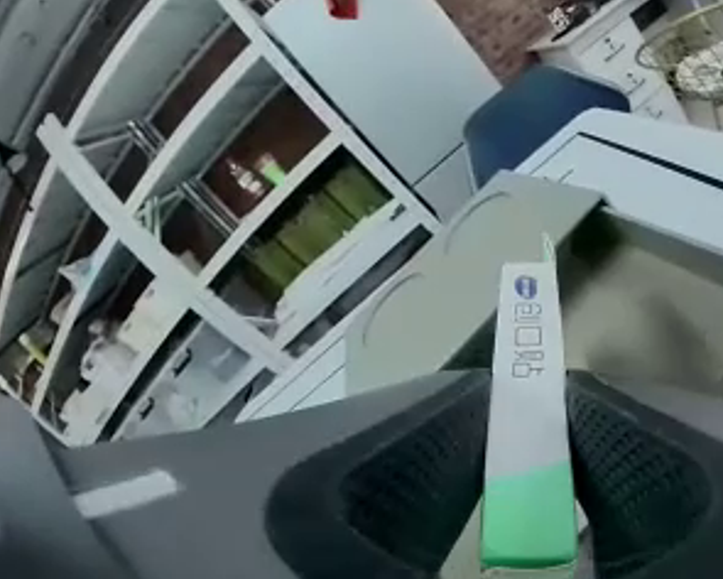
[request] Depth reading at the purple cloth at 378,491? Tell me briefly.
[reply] I don't see the purple cloth anywhere in the frame.
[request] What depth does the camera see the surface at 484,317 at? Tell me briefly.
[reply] 22.8 cm from the camera.
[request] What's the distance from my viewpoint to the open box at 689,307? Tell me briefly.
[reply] Somewhere near 14.8 cm.
